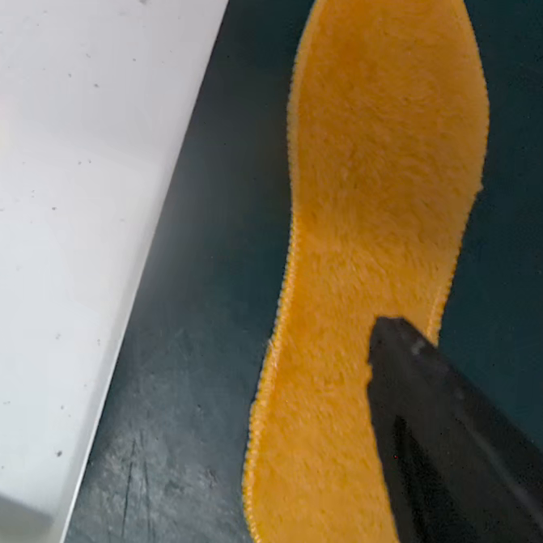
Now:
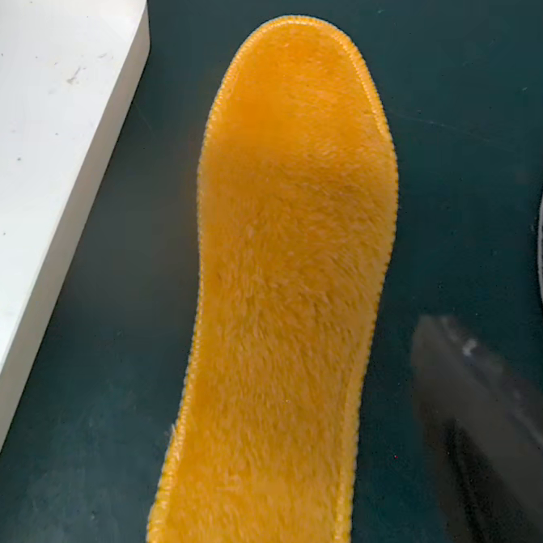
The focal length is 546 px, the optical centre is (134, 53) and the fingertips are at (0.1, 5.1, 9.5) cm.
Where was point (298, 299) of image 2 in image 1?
[389, 237]
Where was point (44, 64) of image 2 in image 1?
out of view
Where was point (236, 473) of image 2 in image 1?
[331, 382]
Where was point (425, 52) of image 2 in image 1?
out of view
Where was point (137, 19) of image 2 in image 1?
out of view
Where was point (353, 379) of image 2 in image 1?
[435, 308]
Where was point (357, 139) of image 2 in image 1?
[454, 85]
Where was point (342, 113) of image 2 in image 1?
[439, 55]
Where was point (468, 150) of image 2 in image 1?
out of view
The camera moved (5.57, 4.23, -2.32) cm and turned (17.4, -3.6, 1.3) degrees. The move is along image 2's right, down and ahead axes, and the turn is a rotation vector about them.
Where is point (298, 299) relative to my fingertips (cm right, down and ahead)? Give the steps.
Match in image 1: (389, 237)
Lens distortion: small
Corrected for the turn = (389, 237) rotated by (-17.4, 3.6, -1.3) degrees = (489, 454)
Parallax in x = 489 - 298 = 191 px
Pixels from centre = 489 - 134 = 355 px
Depth = (focal length × move right - pixels from centre × move ahead) / parallax = (546 × 5.57 - 355 × (-2.32)) / 191 = (3041.22 - (-823.6)) / 191 = 3864.82 / 191 = 20.2 cm
Right of the camera ≈ 6.0 cm
Down from the camera ≈ 8.5 cm
Offset = (right, down, depth) - fingertips = (6.0, 8.5, 20.2) - (0.1, 5.1, 9.5) = (5.9, 3.4, 10.7) cm
Between the fingers? no
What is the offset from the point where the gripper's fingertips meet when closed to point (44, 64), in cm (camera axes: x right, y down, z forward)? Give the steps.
Match in image 1: out of view, so can't triangulate
Depth by eye ≈ 28.6 cm
Right of the camera = (x - centre x) × depth / focal length = (44 - 134) × 28.6 / 546 = -4.7 cm
Down from the camera = (y - centre y) × depth / focal length = (64 - 53) × 28.6 / 546 = 0.6 cm
Offset = (right, down, depth) - fingertips = (-4.7, 0.6, 28.6) - (0.1, 5.1, 9.5) = (-4.8, -4.5, 19.1) cm
Between the fingers? no
